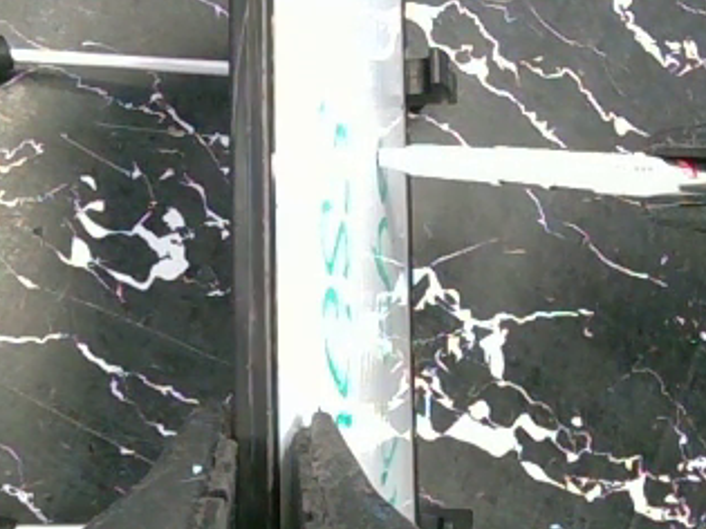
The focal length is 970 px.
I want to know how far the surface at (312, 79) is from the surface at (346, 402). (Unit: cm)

5.7

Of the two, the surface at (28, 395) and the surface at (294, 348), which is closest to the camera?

surface at (294, 348)

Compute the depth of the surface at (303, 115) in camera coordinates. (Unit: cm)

14.9

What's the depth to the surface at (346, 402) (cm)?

17.5

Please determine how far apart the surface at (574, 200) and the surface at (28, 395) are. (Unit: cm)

22.3

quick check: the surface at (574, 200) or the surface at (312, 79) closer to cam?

surface at (312, 79)

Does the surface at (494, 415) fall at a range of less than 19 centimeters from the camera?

no

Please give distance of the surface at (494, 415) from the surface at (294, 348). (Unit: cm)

24.2

